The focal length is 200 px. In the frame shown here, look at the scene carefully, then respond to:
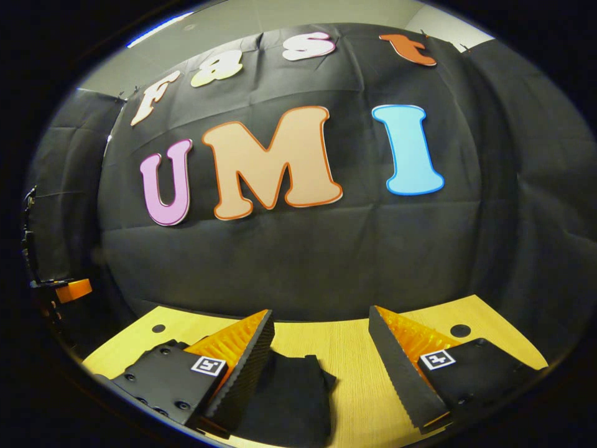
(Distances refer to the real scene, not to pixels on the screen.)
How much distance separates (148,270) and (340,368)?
30.80 inches

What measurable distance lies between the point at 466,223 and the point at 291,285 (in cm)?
54.5

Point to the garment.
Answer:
(294,398)

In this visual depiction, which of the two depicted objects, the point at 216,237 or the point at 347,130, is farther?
the point at 216,237

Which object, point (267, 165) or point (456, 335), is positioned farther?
point (267, 165)

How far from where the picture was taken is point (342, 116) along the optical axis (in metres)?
0.480

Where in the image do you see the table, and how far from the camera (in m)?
(350, 351), 0.355 m

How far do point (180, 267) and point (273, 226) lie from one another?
387 millimetres

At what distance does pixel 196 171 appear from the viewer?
56.6 cm

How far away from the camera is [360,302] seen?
50.9cm

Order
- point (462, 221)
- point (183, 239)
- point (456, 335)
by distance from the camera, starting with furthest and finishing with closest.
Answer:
point (183, 239) > point (462, 221) > point (456, 335)

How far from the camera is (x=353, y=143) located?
48.2 cm

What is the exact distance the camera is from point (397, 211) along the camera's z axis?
1.559 feet

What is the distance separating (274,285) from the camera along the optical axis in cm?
55.1

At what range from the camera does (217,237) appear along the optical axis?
1.870 ft

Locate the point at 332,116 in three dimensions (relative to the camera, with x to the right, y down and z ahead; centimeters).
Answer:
(8.4, -33.7, 48.4)

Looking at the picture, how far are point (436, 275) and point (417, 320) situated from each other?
0.155 meters

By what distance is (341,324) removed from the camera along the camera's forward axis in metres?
0.473

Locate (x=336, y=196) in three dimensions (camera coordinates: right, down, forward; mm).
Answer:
(95, -80, 502)
